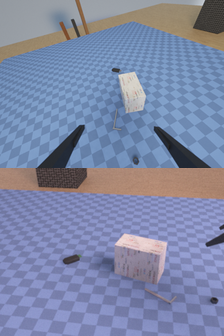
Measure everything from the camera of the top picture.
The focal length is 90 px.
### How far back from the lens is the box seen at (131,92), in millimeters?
Around 252 mm.

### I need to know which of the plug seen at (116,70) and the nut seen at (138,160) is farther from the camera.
The plug.

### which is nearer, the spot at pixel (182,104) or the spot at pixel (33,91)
The spot at pixel (182,104).

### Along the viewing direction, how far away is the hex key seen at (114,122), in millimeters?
Around 277 mm.

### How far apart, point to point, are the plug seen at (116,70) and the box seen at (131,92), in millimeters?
Around 205 mm.

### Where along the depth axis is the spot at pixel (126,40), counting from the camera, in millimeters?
Around 662 mm.

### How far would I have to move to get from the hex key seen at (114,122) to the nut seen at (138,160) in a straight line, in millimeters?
Around 102 mm.

